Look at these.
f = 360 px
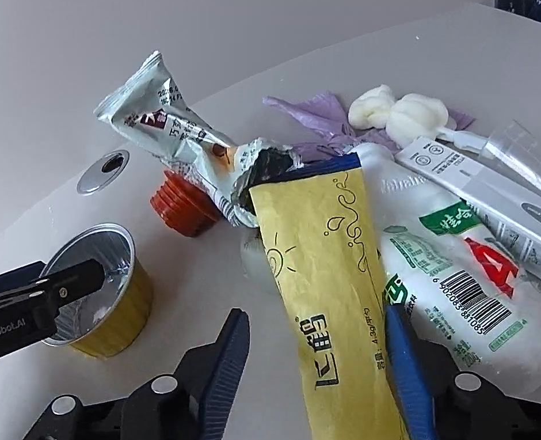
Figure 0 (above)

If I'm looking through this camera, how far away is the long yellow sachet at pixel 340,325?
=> 11 cm
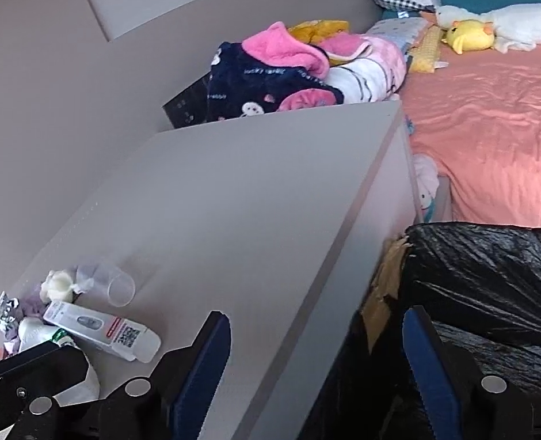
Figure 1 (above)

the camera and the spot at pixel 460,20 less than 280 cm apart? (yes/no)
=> yes
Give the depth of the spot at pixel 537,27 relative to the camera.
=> 95 cm
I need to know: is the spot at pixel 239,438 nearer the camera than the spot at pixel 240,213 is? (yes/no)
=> yes
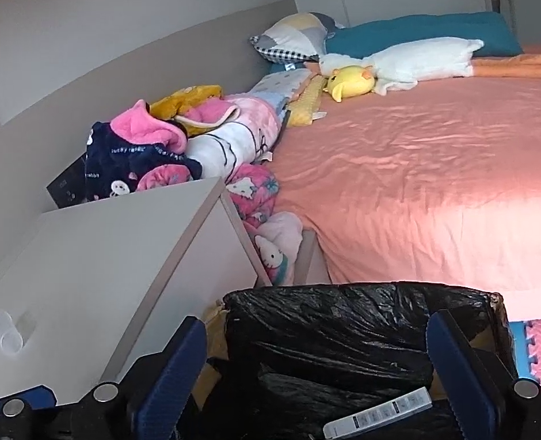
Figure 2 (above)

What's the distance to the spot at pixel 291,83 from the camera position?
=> 147 cm
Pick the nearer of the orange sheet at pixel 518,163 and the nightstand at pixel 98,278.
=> the nightstand
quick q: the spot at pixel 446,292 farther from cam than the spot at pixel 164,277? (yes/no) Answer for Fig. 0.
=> no
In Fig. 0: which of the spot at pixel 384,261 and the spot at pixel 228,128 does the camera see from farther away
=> the spot at pixel 228,128
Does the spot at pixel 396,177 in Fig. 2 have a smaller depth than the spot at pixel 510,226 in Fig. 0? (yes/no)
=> no
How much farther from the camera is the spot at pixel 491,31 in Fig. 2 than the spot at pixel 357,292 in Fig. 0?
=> 118 cm
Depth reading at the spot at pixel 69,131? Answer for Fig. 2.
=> 75 cm
